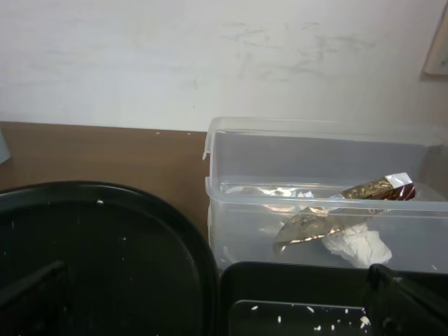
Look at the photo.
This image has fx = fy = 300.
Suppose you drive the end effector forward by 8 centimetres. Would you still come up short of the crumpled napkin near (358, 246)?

yep

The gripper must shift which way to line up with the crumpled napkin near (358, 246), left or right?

right

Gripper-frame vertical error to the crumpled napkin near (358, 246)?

down 12.2 centimetres

